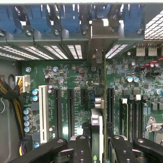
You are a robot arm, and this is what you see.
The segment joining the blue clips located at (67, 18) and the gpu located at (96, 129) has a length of 96 mm.
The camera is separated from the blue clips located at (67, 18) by 86 mm.
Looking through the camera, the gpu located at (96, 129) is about 124 mm away.
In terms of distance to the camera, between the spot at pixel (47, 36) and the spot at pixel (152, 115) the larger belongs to the spot at pixel (152, 115).
